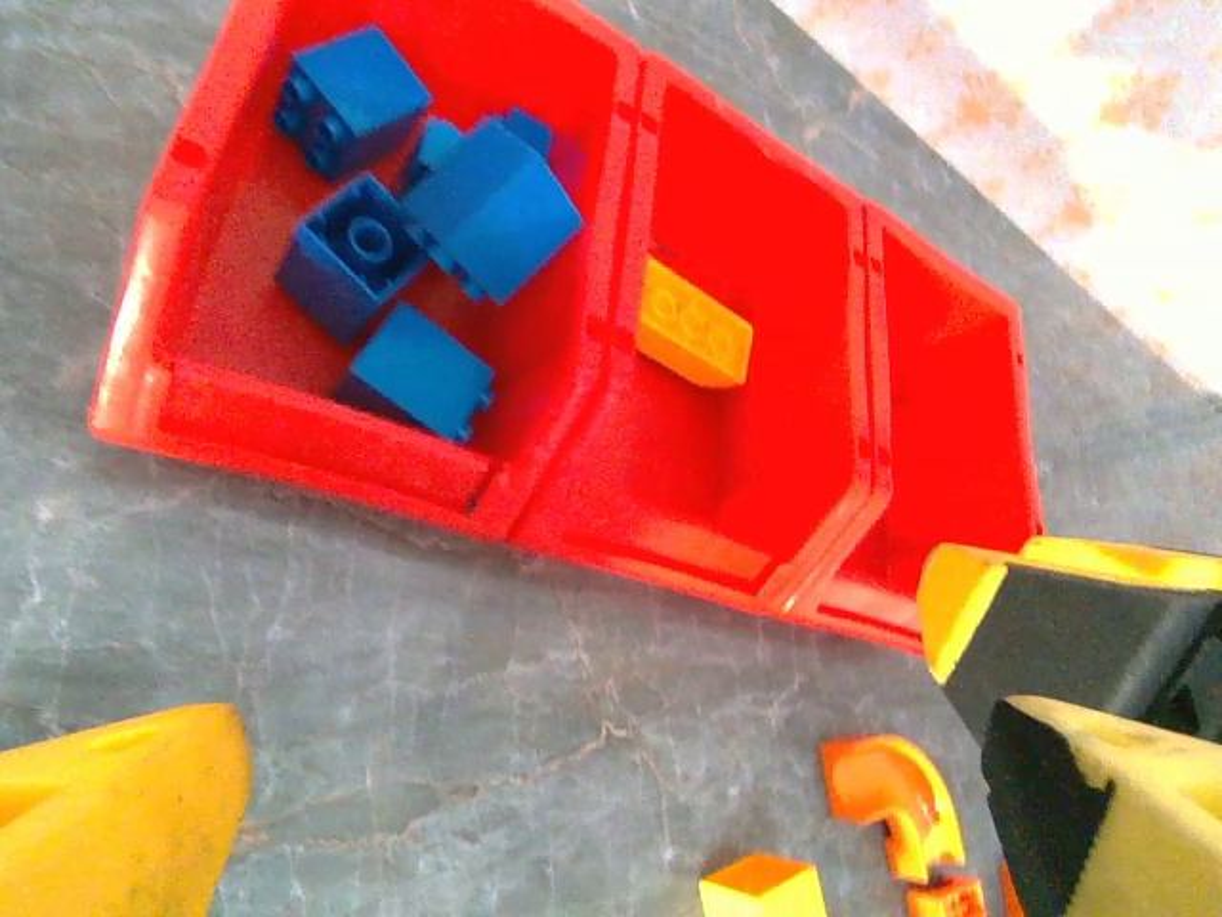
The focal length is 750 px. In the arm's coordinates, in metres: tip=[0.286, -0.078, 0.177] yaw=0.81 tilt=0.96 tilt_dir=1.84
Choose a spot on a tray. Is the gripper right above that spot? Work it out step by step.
Tray: at (308, 449)
Where the gripper would land: (290, 726)
Gap right in the image: about -0.012 m (measured parallel to the ground, though from here the point appears right of the landing spot)
Gap up in the image: about 0.074 m
Image right, in the arm's axes = (cos(yaw), sin(yaw)) = (cos(0.81), sin(0.81)) = (0.689, 0.724)
Image up, in the arm's axes = (-sin(yaw), cos(yaw)) = (-0.724, 0.689)
Move = gap right * image right + gap up * image up = -0.012 * (0.689, 0.724) + 0.074 * (-0.724, 0.689) = (-0.062, 0.042) m
Goal = tip + move = (0.286, -0.078) + (-0.062, 0.042) = (0.224, -0.036) m
Length of the move = sqrt((-0.062)^2 + 0.042^2) = 0.075 m
Lined up (within 0.02 m)? 0.075 >= 0.02, so no
